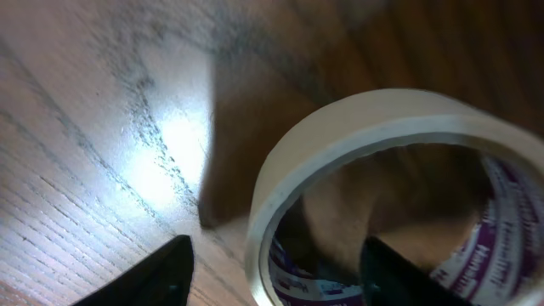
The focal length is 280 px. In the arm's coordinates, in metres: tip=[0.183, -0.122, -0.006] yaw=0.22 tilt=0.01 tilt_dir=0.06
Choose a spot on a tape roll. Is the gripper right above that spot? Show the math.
Tape roll: at (378, 120)
Where the gripper would land: (271, 250)
Offset right in the picture ≈ 0.023 m
Offset up in the picture ≈ 0.053 m
Picture right, in the arm's axes = (cos(yaw), sin(yaw)) = (cos(0.22), sin(0.22)) = (0.976, 0.218)
Picture up, in the arm's axes = (-sin(yaw), cos(yaw)) = (-0.218, 0.976)
Move = offset right × picture right + offset up × picture up = 0.023 × (0.976, 0.218) + 0.053 × (-0.218, 0.976) = (0.011, 0.057) m
Target = tip + move = (0.183, -0.122) + (0.011, 0.057) = (0.194, -0.065) m
Length of the move = √(0.011² + 0.057²) = 0.058 m
Lined up (within 0.02 m)? 0.058 ≥ 0.02, so no
